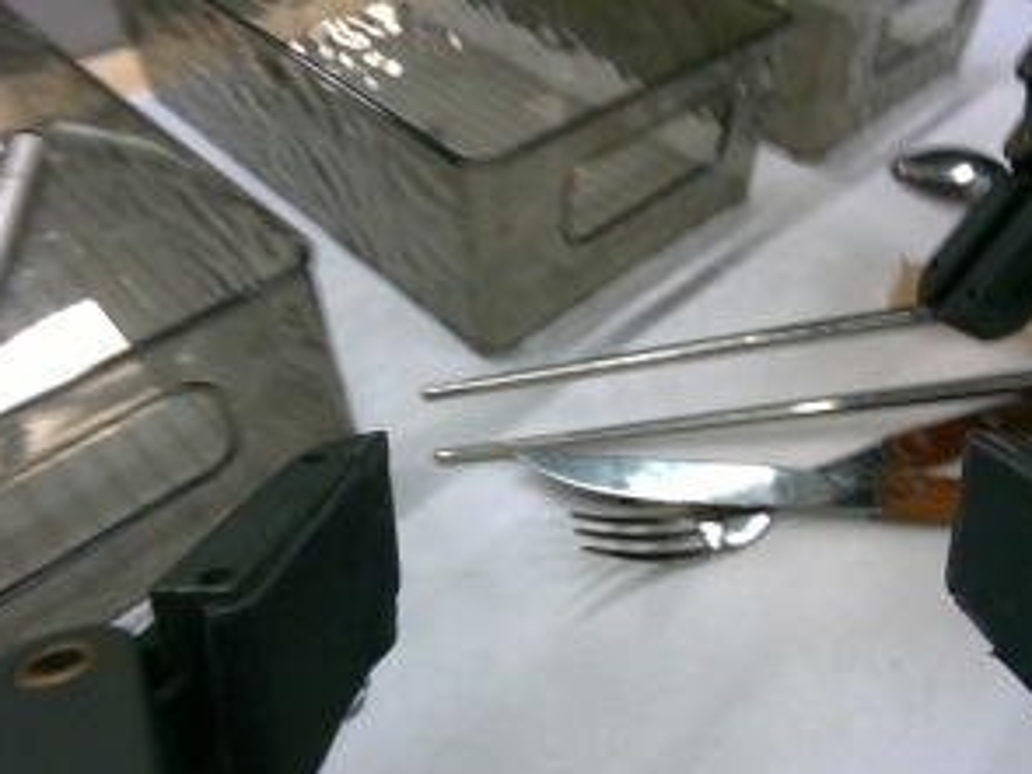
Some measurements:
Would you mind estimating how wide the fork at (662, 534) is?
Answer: The physical width of the fork at (662, 534) comes out to 1.7 centimetres.
